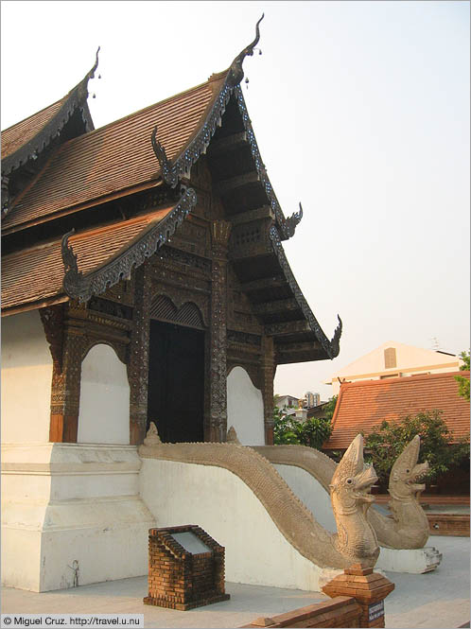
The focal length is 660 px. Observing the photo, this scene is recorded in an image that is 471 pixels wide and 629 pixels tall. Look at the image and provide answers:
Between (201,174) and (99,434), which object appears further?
(201,174)

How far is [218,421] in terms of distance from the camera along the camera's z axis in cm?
934

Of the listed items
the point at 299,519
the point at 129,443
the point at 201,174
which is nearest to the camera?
the point at 299,519

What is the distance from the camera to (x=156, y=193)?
27.8 ft

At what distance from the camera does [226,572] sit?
23.5ft

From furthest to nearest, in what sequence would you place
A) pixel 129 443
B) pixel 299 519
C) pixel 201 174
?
pixel 201 174
pixel 129 443
pixel 299 519

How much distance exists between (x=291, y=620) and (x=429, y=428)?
1307 centimetres

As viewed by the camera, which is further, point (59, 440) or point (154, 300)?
point (154, 300)

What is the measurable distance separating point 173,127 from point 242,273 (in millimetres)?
2444

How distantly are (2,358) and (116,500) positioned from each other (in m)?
2.25

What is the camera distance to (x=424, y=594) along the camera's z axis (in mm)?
6383

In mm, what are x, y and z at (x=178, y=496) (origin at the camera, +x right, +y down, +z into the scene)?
(-678, 2153, 7797)

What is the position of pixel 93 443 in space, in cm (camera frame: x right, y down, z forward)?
(-167, 151, 773)

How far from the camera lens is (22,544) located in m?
6.70

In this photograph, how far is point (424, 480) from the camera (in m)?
17.0

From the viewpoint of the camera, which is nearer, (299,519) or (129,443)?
(299,519)

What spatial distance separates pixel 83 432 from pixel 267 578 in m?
2.64

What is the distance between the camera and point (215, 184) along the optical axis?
9.97 meters

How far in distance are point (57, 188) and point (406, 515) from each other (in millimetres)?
6690

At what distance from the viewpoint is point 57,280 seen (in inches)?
283

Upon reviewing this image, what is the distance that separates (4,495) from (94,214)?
384cm

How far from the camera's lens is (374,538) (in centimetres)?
632

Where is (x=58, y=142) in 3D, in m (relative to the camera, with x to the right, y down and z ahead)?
(-3.14, -3.04, 11.62)
